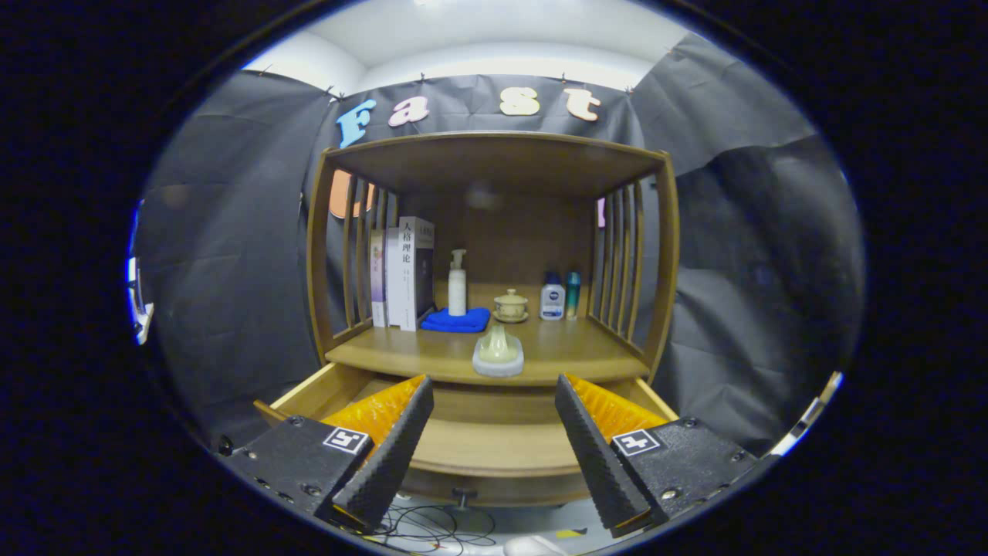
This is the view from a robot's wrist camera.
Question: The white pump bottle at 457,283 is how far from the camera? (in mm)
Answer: ~606mm

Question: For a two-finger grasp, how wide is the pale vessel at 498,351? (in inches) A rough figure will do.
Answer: ~3in

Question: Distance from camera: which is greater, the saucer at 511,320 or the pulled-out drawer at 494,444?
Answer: The saucer

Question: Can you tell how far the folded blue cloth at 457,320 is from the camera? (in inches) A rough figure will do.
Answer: ~21in

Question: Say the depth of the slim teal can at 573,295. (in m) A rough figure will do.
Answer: ~0.63m

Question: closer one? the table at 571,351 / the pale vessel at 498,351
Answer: The pale vessel

